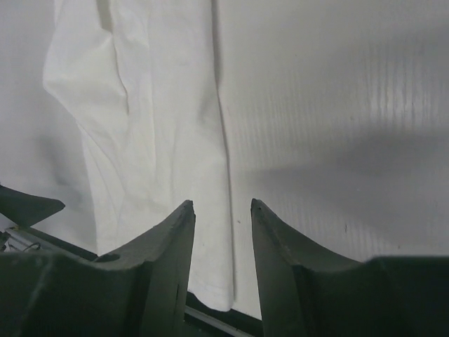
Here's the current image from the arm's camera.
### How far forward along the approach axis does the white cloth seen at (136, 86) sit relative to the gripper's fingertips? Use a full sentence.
The axial distance from the jaws to the white cloth seen at (136, 86) is 0.129 meters.

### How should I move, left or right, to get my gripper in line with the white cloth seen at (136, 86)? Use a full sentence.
Relative to my fingers, the white cloth seen at (136, 86) is on my left.

